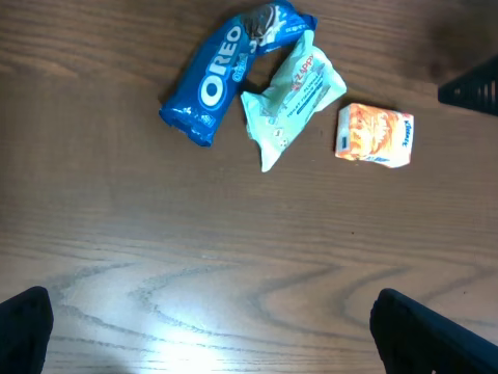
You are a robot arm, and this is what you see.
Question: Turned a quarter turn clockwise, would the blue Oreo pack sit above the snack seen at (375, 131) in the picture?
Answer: yes

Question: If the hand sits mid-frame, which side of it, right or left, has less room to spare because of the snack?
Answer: right

